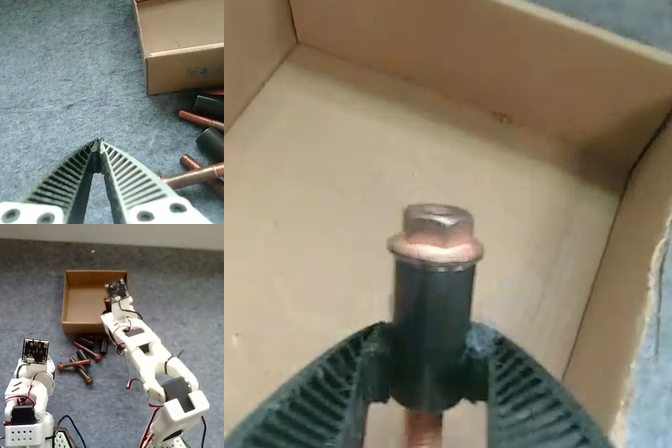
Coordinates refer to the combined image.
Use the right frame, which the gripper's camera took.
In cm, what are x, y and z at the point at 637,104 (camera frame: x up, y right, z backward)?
(4.1, 6.4, -17.4)

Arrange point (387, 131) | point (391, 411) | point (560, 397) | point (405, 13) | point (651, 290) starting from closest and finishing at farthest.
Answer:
point (560, 397) < point (651, 290) < point (391, 411) < point (405, 13) < point (387, 131)

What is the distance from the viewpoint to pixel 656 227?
0.139m

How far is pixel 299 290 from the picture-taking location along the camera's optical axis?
0.555ft

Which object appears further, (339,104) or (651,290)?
(339,104)

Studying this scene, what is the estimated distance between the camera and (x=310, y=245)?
6.97 inches

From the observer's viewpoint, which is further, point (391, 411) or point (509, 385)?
point (391, 411)

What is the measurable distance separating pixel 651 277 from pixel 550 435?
59mm

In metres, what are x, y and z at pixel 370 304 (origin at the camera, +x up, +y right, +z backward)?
(-0.027, -0.027, -0.169)

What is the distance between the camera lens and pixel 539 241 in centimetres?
18.5

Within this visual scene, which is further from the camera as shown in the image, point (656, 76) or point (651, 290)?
point (656, 76)

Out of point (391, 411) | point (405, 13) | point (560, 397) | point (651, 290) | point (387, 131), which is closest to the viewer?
point (560, 397)

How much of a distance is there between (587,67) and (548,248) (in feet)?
0.209

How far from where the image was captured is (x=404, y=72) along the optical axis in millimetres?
208

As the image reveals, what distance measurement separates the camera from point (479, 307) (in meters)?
0.171

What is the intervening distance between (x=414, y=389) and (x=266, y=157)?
12.3 centimetres

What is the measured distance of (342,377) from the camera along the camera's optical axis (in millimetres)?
99

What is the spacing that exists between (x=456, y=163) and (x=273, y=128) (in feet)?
0.242

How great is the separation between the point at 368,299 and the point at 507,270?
5.0 centimetres

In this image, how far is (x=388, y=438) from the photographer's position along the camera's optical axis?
0.150 metres

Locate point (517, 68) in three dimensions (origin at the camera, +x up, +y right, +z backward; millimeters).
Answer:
(56, 25, -182)

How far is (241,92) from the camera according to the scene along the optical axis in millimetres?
194

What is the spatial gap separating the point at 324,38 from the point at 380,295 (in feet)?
0.367
